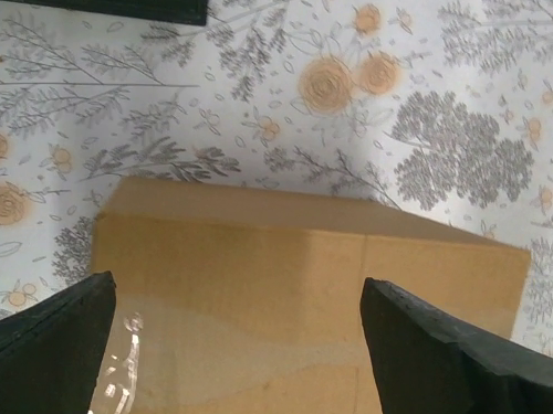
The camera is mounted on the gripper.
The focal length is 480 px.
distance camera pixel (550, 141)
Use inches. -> about 15.9 inches
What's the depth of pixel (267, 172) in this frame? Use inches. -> about 13.8 inches
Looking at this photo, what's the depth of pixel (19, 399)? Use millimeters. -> about 84 millimeters
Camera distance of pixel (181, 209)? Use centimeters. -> about 20.5 centimeters
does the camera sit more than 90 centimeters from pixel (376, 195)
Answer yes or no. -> no
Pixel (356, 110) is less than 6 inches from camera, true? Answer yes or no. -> no
